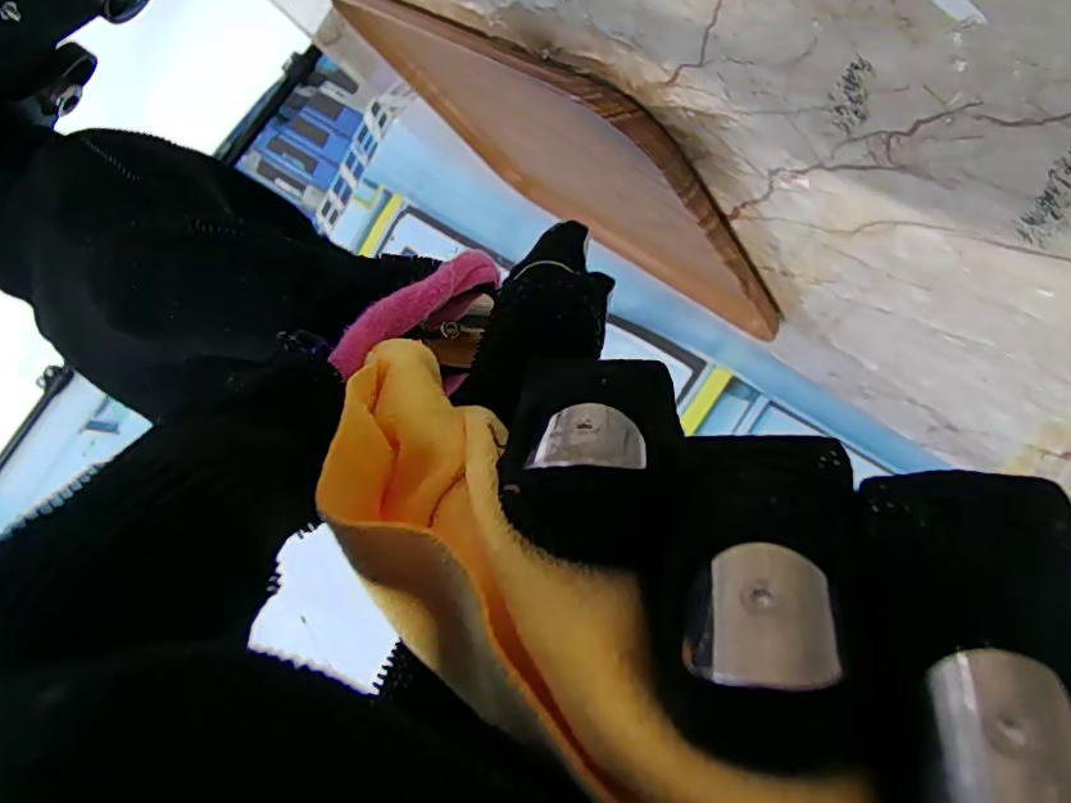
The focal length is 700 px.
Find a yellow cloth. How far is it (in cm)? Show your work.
Pixel: (523, 625)
Opposite edges: (484, 716), (624, 572)
Span in the image = √((624 - 484)² + (716 - 572)²) = 201 px
True span ≈ 1.9 cm
Depth = focal length × true span / span in the image = 700 × 1.9 / 201 = 6.6 cm
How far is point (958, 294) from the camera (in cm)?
23.9
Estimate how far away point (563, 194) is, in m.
0.49
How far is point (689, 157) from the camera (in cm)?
29.8
